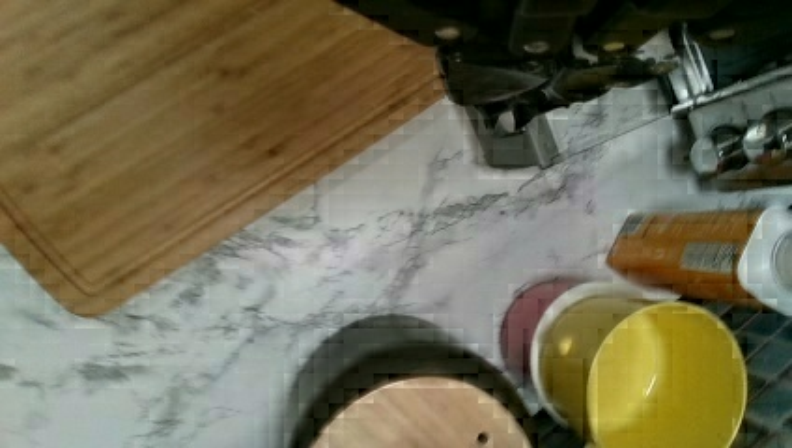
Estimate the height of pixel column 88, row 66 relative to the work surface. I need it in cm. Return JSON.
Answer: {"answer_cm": 1.6}
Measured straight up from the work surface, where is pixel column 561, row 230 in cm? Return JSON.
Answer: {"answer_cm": 0.0}
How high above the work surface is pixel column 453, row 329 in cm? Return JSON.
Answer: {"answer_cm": 0.0}
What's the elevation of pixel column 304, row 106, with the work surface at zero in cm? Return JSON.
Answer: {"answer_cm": 1.6}
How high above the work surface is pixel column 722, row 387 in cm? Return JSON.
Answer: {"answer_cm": 13.5}
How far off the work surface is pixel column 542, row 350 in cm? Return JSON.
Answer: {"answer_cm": 8.2}
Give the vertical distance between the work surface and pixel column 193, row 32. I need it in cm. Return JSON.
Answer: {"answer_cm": 1.6}
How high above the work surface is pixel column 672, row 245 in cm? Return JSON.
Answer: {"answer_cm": 8.4}
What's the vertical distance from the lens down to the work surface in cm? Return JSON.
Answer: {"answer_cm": 48.0}
